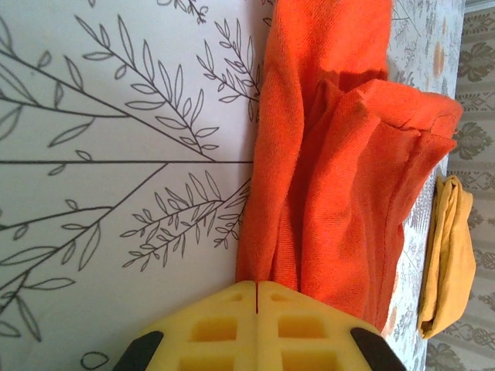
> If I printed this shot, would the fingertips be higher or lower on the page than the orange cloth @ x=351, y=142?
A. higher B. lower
B
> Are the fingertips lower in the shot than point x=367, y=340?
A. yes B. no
B
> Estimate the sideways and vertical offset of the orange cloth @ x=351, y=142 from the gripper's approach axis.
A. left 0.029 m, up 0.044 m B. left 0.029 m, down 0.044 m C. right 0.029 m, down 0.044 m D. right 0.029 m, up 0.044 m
D
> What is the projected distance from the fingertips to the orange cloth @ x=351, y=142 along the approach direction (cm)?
1.9 cm
